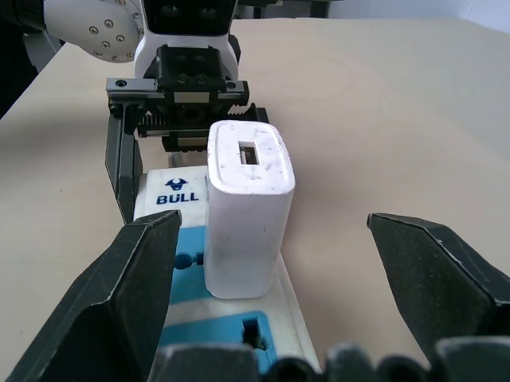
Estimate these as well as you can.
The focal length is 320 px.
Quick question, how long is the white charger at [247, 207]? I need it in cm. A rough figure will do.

6 centimeters

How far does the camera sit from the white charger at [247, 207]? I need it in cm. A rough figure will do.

9 centimeters

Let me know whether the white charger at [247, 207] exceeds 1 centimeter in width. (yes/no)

yes

